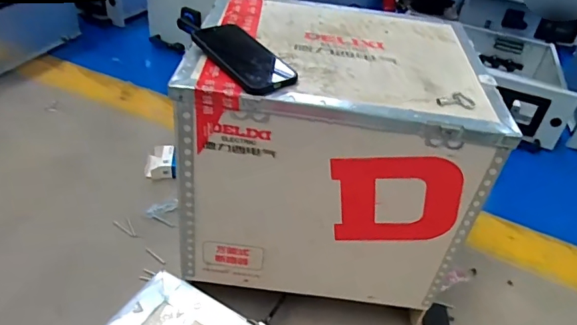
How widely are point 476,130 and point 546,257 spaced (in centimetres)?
65.7

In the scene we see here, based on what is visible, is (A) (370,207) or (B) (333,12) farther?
(B) (333,12)

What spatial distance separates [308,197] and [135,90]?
3.026 feet

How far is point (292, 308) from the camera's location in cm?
91.0

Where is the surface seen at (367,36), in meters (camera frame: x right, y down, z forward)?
(0.131, -0.210, 0.777)

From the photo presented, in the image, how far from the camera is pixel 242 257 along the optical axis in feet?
2.544

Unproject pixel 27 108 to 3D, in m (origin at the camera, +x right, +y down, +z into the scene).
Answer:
(-0.747, -0.153, 1.334)

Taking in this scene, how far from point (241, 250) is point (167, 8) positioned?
1.142 metres

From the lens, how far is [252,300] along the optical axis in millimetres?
897

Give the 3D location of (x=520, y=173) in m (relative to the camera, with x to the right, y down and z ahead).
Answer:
(0.698, 0.033, 1.399)

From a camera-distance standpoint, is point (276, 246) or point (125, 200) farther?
point (125, 200)

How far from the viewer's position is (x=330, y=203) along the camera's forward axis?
2.253 ft

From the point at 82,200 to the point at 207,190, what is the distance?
0.493 meters

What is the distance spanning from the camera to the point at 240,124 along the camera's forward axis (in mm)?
614

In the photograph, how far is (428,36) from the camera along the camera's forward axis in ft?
2.616

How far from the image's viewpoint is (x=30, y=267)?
857mm

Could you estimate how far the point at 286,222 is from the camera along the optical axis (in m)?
0.719

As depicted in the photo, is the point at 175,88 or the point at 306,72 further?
the point at 306,72

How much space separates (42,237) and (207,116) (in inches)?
21.00

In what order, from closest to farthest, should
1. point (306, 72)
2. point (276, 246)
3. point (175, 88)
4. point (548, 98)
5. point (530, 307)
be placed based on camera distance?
point (175, 88) < point (306, 72) < point (276, 246) < point (530, 307) < point (548, 98)

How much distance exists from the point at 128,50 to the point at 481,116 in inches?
65.13

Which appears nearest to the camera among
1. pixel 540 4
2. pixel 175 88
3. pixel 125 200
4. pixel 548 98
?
pixel 175 88

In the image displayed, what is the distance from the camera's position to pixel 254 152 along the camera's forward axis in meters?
0.640
